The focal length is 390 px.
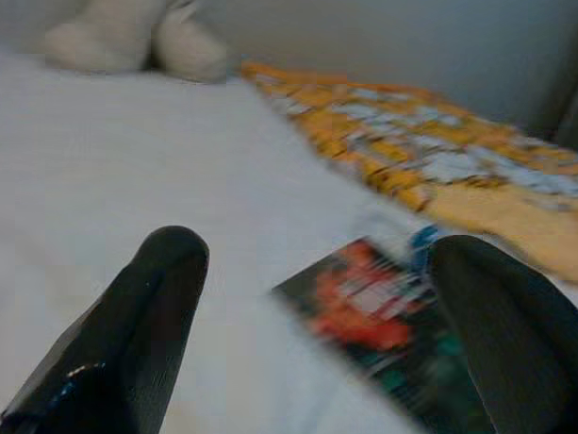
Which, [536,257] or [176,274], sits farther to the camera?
[536,257]

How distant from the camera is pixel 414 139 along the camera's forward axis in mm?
885

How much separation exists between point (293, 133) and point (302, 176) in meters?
0.212

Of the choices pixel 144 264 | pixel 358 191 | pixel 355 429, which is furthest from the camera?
pixel 358 191

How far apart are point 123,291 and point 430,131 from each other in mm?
1008

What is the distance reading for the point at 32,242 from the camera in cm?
36.5

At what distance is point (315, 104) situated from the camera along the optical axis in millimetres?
995

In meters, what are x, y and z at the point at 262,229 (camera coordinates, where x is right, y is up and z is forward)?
(-0.031, -0.015, 0.452)

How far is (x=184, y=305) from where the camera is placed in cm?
8.8

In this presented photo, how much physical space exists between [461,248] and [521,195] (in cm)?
71.0

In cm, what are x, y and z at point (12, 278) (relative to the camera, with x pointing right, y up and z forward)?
(-23.1, -5.2, 32.0)

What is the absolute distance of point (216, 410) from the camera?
0.258 meters

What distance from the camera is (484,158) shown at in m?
0.856

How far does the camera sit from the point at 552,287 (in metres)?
0.073

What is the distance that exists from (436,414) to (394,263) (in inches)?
6.72

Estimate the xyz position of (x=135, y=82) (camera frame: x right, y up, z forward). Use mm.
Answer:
(-359, 313, 899)

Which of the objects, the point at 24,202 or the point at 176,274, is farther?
the point at 24,202

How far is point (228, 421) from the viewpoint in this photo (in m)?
0.254

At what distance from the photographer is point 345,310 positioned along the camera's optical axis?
35.3 centimetres

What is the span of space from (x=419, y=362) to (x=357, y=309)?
0.068 m

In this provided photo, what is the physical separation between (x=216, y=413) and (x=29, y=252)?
233 millimetres

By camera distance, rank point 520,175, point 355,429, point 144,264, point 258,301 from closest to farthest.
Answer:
point 144,264
point 355,429
point 258,301
point 520,175
